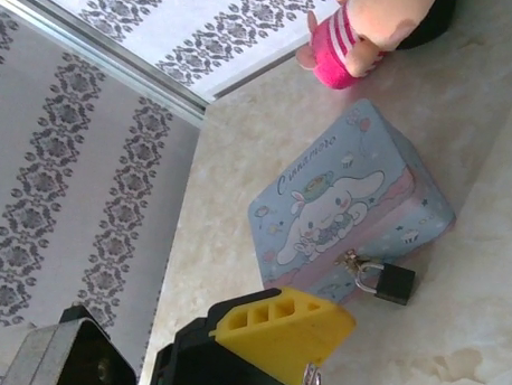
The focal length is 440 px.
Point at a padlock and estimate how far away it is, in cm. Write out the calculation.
Position in the image: (396, 281)
Opposite edges: (357, 273), (412, 289)
Size in the image = √((412 - 357)² + (289 - 273)²) = 57 px
Actual size ≈ 5.1 cm
Depth = focal length · actual size / size in the image = 440 · 5.1 / 57 = 39.4 cm
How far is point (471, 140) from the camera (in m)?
0.395
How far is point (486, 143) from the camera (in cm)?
38.3
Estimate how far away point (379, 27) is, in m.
0.432
